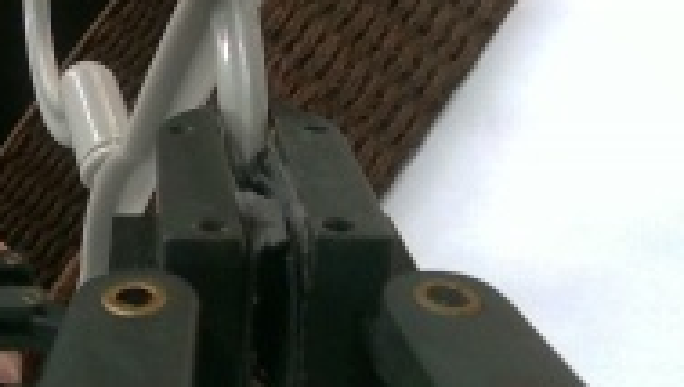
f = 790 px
Comparing the surface at <410, 103> and the surface at <244, 298>, the smaller distance from the camera belongs to the surface at <244, 298>.
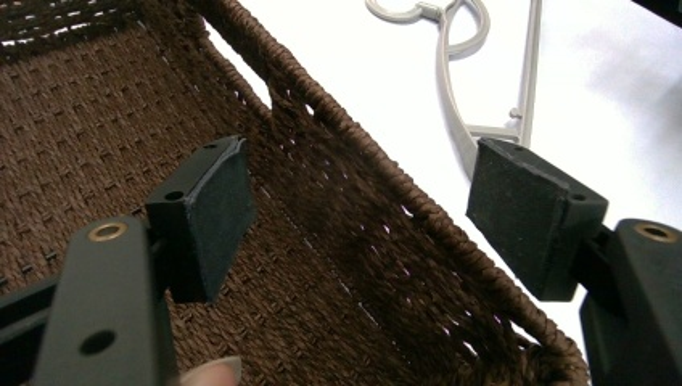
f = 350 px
Comparing the surface at <367, 166> and the surface at <280, 36>, the smaller distance from the camera belongs to the surface at <367, 166>.
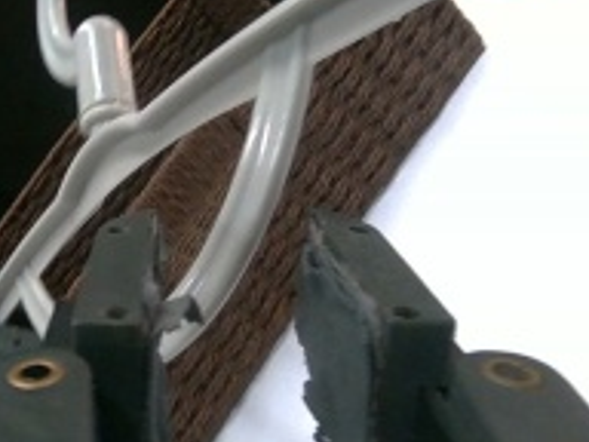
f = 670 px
Comparing the surface at <529, 262> and the surface at <314, 191>, the smaller distance from the camera belongs to the surface at <529, 262>.
